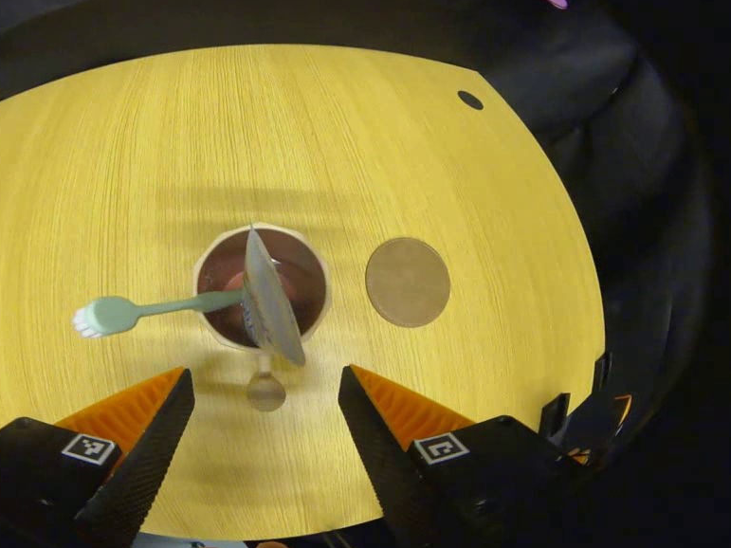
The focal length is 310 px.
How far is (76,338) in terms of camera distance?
161 millimetres

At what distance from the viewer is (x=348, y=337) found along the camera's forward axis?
25.4cm

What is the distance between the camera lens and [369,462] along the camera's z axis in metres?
0.109

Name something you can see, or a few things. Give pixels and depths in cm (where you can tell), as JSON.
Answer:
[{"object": "tan cup", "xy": [308, 240]}, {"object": "round brown coaster", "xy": [408, 282], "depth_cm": 28.5}, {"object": "pale green toothbrush", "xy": [122, 313]}, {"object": "grey toothpaste tube", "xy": [270, 302]}, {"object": "wooden table", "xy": [65, 191], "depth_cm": 17.5}]

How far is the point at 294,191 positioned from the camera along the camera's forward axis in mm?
266

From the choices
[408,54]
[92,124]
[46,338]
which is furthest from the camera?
[408,54]

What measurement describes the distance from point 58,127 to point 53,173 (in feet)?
0.297

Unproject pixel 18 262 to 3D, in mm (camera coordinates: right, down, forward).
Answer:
(-318, -4, 141)

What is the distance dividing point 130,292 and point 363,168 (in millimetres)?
261

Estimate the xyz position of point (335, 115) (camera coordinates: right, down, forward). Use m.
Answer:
(-0.023, -0.207, 0.307)

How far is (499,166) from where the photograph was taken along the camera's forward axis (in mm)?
386

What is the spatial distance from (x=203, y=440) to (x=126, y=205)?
249 millimetres

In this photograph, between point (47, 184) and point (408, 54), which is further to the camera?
point (408, 54)

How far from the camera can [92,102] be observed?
19.7cm

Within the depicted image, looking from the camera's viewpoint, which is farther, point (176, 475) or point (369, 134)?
point (369, 134)

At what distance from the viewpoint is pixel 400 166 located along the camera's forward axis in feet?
1.039

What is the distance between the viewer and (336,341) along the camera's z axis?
249mm

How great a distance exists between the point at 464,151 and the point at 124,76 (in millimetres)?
476
